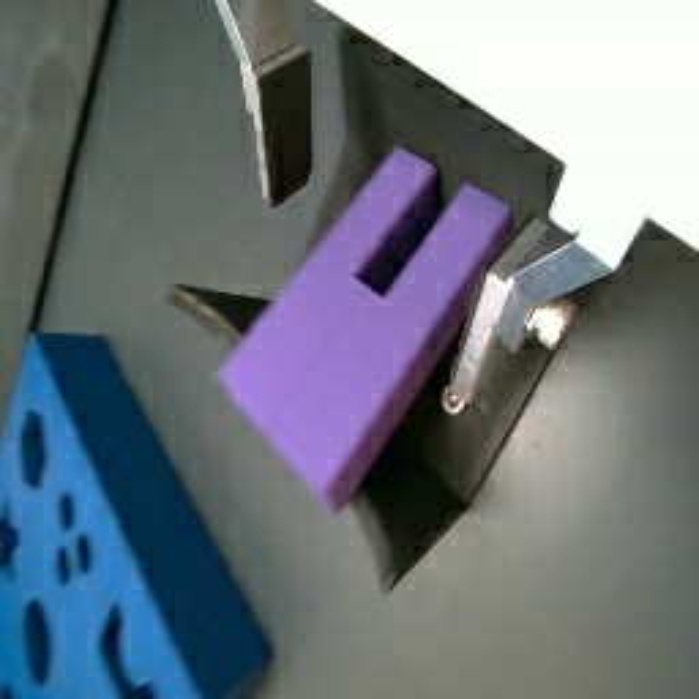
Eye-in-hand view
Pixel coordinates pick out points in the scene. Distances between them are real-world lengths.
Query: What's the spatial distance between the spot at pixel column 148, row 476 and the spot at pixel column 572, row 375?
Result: 24.4 centimeters.
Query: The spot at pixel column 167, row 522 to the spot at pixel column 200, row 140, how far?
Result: 18.3 centimeters.
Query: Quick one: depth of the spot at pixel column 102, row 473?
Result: 25.4 centimeters.
